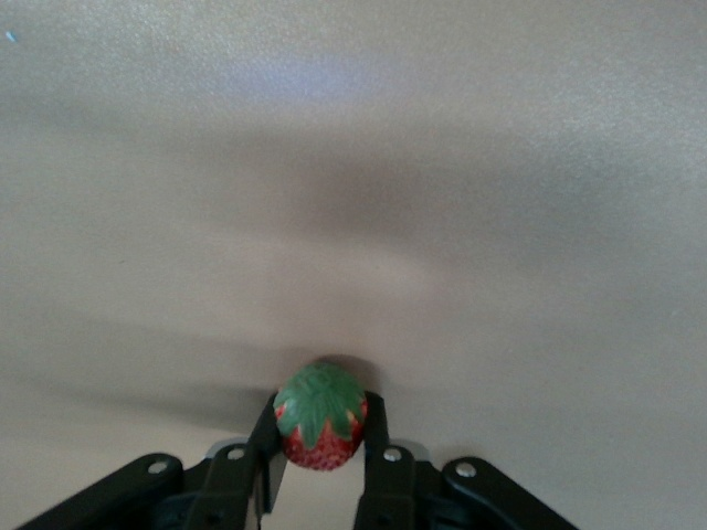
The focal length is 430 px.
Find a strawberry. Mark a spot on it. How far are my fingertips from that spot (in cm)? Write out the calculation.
Where the fingertips would meet: pixel (328, 422), depth ≈ 16.4 cm
Strawberry: pixel (320, 405), depth ≈ 12.8 cm
Ahead = object depth − fingertip depth = 12.8 − 16.4 = -3.6 cm
Right of the fingertips ≈ 0.0 cm
Down from the fingertips ≈ -1.8 cm
Distance = √(ahead² + right² + down²) = √((-3.6)² + 0.0² + (-1.8)²) = 4.0 cm
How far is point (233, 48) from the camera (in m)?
0.117
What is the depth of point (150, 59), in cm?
11.7
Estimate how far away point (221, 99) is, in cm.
12.1
